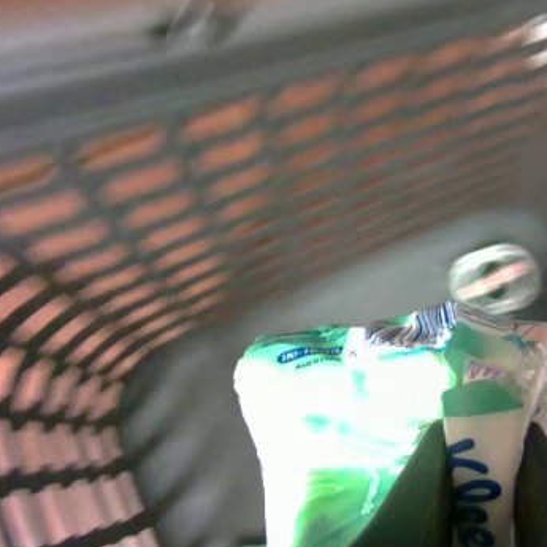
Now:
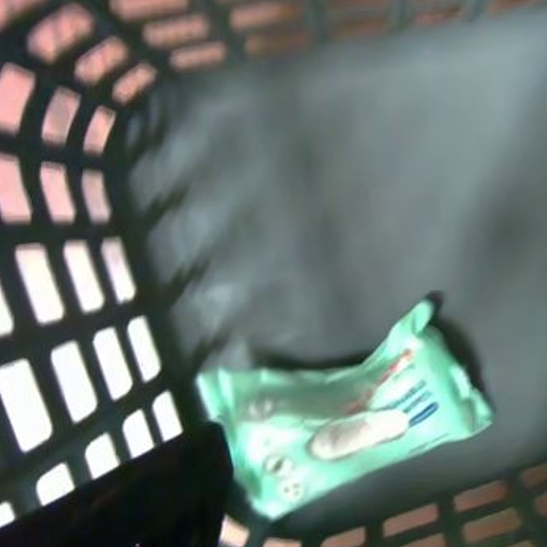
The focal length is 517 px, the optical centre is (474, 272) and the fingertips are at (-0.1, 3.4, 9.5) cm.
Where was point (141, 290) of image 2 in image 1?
[146, 507]
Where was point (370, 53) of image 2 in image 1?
[279, 308]
